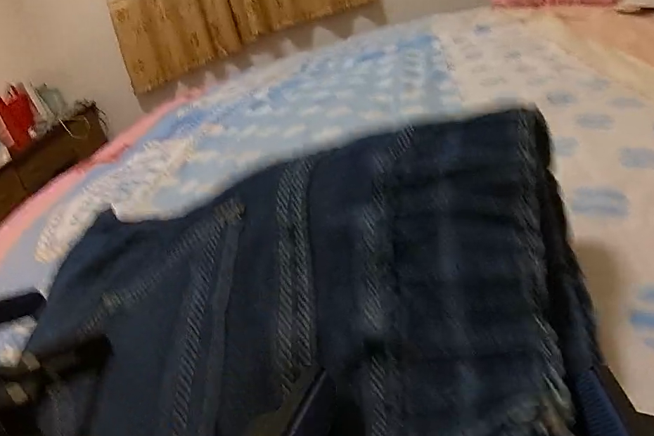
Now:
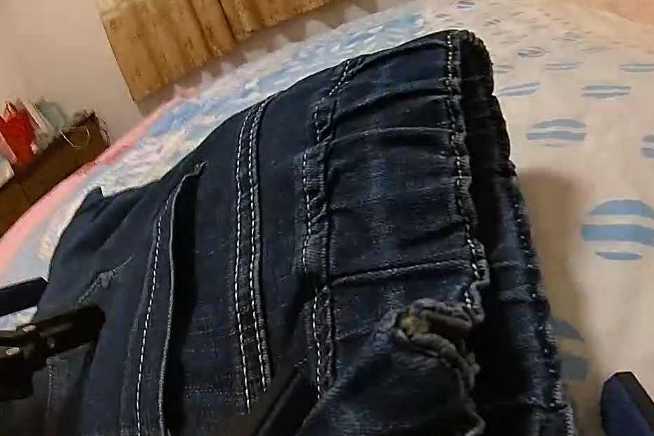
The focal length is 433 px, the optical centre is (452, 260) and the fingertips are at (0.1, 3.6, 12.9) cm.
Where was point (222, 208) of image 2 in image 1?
[266, 257]
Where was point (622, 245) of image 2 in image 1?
out of view
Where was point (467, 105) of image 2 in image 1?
[537, 188]
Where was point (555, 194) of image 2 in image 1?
[603, 275]
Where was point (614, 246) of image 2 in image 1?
out of view
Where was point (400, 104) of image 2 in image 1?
[472, 181]
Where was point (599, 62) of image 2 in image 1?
[631, 120]
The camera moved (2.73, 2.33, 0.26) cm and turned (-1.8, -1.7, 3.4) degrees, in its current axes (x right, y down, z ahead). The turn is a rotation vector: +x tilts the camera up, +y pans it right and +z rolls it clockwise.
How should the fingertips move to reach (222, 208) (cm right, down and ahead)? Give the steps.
Same point in image 1: (266, 257)
Lens distortion: too large to triangulate
Depth by eye: about 14.3 cm
Right of the camera: about -8.5 cm
Down from the camera: about -1.9 cm
Offset = (right, down, depth) - fingertips = (-8.5, -1.9, 14.3) - (0.1, 3.6, 12.9) = (-8.6, -5.5, 1.4) cm
Between the fingers? no
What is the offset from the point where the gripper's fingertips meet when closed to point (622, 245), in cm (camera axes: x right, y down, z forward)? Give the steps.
Same point in image 1: out of view, so can't triangulate
Depth by eye: about 14.1 cm
Right of the camera: about 5.9 cm
Down from the camera: about -0.5 cm
Offset = (right, down, depth) - fingertips = (5.9, -0.5, 14.1) - (0.1, 3.6, 12.9) = (5.8, -4.1, 1.2) cm
Between the fingers? no
